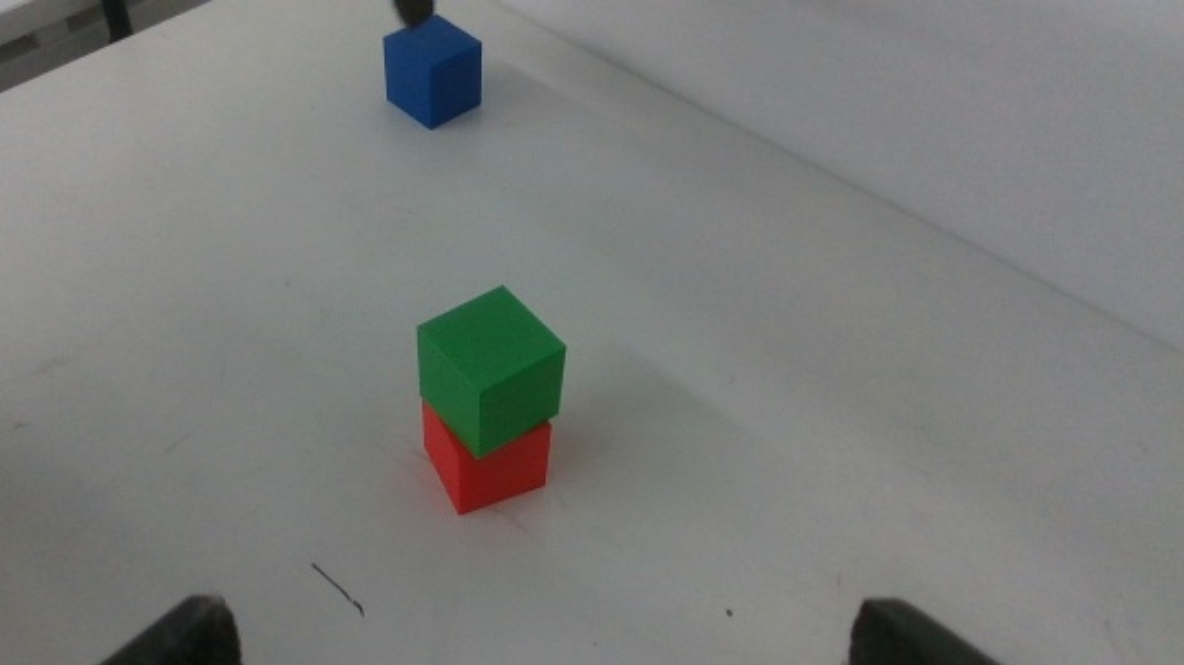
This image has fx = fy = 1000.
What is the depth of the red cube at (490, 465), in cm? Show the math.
Actual span ≈ 6.2 cm
Endpoints: (429, 456), (547, 475)
Apparent span = √((547 − 429)² + (475 − 456)²) = 120 px
Distance = focal length × actual span ÷ apparent span = 1000 × 6.2 ÷ 120 = 51.7 cm
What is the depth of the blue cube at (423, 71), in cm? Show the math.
Actual span ≈ 6.7 cm
Endpoints: (387, 71), (480, 71)
Apparent span = 480 − 387 = 93 px
Distance = focal length × actual span ÷ apparent span = 1000 × 6.7 ÷ 93 = 72.0 cm
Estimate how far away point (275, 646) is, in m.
0.468
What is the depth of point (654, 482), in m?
0.536
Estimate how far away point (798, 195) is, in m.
0.700
